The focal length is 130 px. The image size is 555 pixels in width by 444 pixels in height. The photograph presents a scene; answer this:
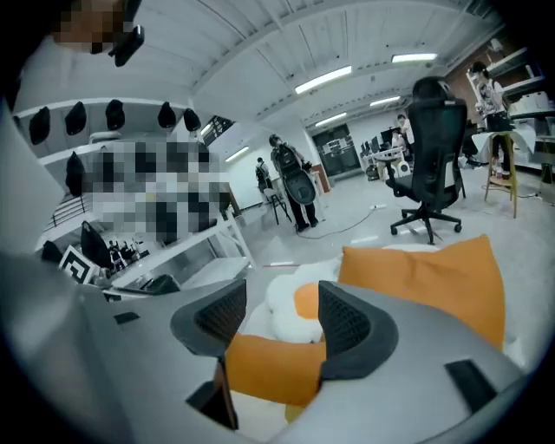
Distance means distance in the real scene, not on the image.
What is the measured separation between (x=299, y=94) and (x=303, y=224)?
3.212 meters

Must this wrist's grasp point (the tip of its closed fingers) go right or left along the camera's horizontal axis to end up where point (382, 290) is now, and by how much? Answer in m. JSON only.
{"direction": "right", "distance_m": 0.270}

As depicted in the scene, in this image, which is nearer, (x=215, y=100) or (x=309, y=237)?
(x=309, y=237)

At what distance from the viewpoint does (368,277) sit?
1.007 ft

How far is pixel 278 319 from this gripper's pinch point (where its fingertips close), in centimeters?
38.9

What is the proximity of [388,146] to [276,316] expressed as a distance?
4238mm

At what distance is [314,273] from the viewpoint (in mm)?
450

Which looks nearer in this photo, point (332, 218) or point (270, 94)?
point (332, 218)

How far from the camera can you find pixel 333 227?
164.6cm

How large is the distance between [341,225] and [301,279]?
4.550ft

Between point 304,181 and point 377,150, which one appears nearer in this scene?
point 304,181

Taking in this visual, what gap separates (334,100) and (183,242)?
526.0 centimetres

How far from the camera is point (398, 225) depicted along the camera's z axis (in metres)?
0.926

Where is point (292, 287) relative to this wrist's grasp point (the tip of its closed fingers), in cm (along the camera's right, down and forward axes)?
(5.5, 19.8, 31.9)

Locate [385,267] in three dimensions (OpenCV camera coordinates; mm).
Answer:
(299, 145, 295)

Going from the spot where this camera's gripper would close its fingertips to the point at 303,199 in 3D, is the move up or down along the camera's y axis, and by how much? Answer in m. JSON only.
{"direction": "up", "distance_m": 0.264}

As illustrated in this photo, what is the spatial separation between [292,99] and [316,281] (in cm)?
392.2

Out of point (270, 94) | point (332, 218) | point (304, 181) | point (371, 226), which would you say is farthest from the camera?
point (270, 94)

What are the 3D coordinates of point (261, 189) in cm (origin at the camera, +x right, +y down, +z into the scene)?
(-62.2, -93.7, 454.0)

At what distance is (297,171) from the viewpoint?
5.350 ft

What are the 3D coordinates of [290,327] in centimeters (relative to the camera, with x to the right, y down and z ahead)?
(3.5, 35.6, 34.4)

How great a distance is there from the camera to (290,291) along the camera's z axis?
41.6 cm

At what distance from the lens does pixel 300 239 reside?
1.674 m

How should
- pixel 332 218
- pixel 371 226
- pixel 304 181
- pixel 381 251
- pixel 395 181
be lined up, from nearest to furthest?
pixel 381 251, pixel 395 181, pixel 371 226, pixel 304 181, pixel 332 218

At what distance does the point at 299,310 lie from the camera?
0.373m

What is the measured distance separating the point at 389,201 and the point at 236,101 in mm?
3578

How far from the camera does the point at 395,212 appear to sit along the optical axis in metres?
1.277
